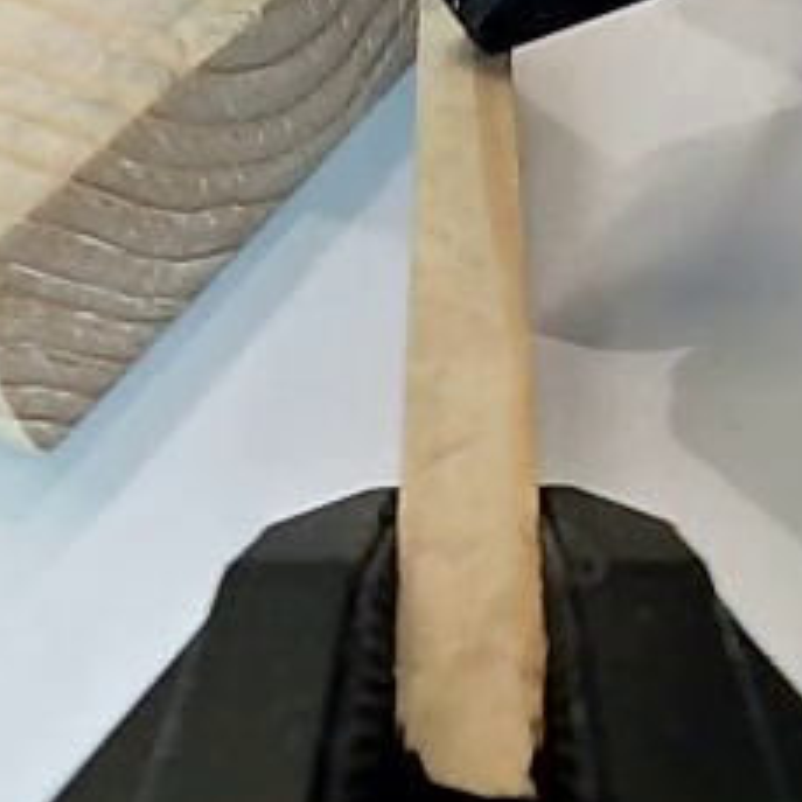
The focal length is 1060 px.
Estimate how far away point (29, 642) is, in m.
0.11
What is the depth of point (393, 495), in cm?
8.7
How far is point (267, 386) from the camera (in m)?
0.13
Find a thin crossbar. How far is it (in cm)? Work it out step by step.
Position in the image: (460, 292)
Endpoints: (408, 369), (534, 369)
Size in the image = 534 − 408 = 126 px
Actual size ≈ 1.1 cm
Distance from the camera = focal length × actual size / size in the image = 1060 × 1.1 / 126 = 9.3 cm
